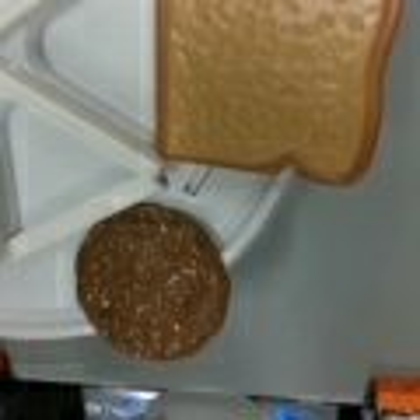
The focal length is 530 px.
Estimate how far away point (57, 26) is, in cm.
20.6
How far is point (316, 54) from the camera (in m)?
0.18
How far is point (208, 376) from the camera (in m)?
0.38
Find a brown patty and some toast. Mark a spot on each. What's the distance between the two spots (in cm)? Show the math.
Brown patty: pixel (152, 285), depth ~ 23.7 cm
Toast: pixel (250, 85), depth ~ 18.8 cm
Offset across the image ~ 8.7 cm
Depth offset = 23.7 - 18.8 = 4.9 cm
Total distance = sqrt(offset across the image**2 + depth offset**2) = sqrt(8.7**2 + 4.9**2) = 10.0 cm
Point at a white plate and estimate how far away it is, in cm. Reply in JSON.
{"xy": [103, 50], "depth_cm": 20.6}
